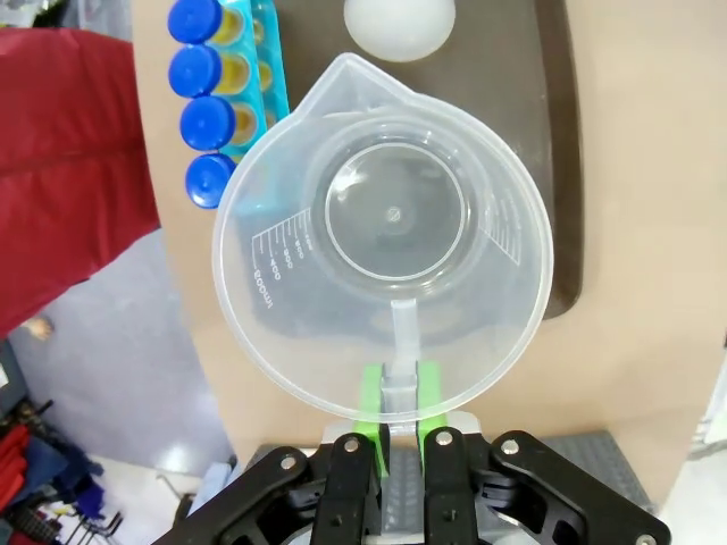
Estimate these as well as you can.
[INFO] measured depth of the spot at pixel 657,283: 33.2 cm
[INFO] farther target (the spot at pixel 56,185, the spot at pixel 379,458): The spot at pixel 56,185
[INFO] proximity winner the spot at pixel 255,262 vs the spot at pixel 566,296: The spot at pixel 255,262
[INFO] excess range of the spot at pixel 166,217 relative to the spot at pixel 624,528: 30.5 cm
[INFO] the spot at pixel 657,283 / the spot at pixel 624,528 distance: 35.6 cm
[INFO] 3D distance between the spot at pixel 56,185 and the spot at pixel 166,217: 13.1 cm
